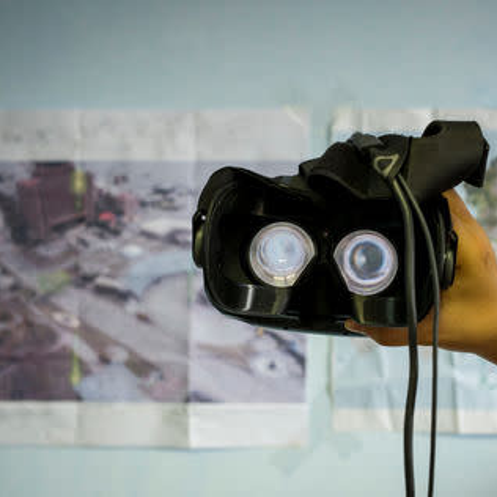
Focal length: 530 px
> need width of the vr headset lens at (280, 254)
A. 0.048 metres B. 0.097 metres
A
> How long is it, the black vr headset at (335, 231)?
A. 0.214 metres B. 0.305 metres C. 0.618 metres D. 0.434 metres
A
